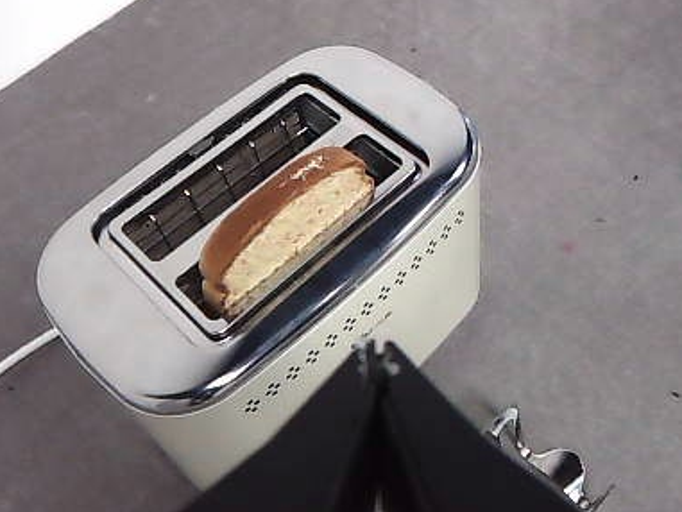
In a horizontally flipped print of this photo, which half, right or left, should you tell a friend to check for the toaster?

Right.

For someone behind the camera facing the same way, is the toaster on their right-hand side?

No.

